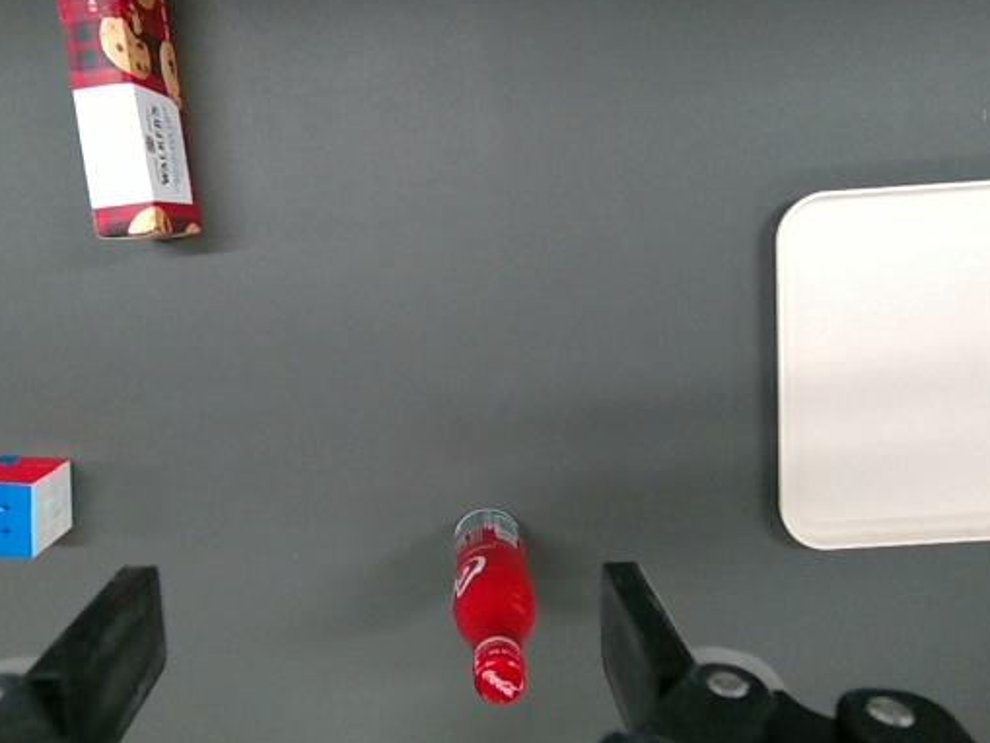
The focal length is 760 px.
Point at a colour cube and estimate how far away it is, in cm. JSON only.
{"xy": [8, 508], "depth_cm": 54.0}
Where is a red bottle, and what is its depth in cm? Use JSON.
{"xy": [495, 609], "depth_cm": 44.7}
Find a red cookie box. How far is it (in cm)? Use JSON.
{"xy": [119, 43], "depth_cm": 44.8}
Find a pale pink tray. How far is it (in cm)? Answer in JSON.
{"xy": [922, 354], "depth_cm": 55.3}
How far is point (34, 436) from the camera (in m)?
0.58
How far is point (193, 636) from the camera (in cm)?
59.3
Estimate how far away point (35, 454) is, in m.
0.58
